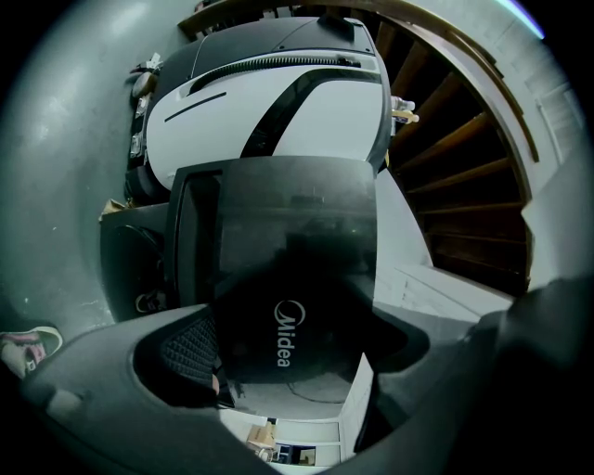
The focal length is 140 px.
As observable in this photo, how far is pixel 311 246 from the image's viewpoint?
80 millimetres

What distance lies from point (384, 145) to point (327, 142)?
0.581 ft

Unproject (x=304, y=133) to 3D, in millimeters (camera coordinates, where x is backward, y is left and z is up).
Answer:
(-301, -23, 254)

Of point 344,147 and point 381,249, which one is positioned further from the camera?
point 381,249

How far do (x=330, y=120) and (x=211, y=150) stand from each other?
0.325 metres

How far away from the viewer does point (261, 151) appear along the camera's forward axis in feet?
1.088

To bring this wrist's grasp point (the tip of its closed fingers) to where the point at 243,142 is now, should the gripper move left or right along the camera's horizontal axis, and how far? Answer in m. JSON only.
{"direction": "left", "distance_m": 0.142}

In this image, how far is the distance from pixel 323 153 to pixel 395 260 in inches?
69.83

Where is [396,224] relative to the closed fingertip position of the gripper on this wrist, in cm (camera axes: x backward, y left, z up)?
(-134.8, -119.7, 19.5)

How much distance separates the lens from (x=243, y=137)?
0.995ft

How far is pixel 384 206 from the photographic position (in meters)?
1.447

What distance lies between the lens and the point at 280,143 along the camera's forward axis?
0.316 meters

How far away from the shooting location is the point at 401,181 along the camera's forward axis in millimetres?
1356

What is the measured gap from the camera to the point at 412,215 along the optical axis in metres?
1.408

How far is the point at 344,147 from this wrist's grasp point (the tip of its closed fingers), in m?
0.376

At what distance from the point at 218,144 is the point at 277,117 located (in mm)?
169

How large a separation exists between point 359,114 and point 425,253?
6.680ft

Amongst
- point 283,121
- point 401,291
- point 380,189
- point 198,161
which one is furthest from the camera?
point 401,291

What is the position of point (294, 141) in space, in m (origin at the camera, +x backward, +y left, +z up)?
(-0.314, 0.002, 0.238)

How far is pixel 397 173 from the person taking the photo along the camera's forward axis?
52.86 inches

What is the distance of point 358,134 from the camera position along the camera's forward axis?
0.296 m

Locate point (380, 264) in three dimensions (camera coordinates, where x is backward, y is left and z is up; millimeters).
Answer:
(-1578, -1053, -362)

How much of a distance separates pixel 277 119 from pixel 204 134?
0.647ft

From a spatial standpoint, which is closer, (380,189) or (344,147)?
(344,147)

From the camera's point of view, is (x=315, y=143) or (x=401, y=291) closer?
(x=315, y=143)

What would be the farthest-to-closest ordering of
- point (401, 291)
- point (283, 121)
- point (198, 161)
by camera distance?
point (401, 291) → point (198, 161) → point (283, 121)

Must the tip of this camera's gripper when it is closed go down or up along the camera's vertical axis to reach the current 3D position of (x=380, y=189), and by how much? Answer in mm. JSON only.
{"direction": "up", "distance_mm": 586}
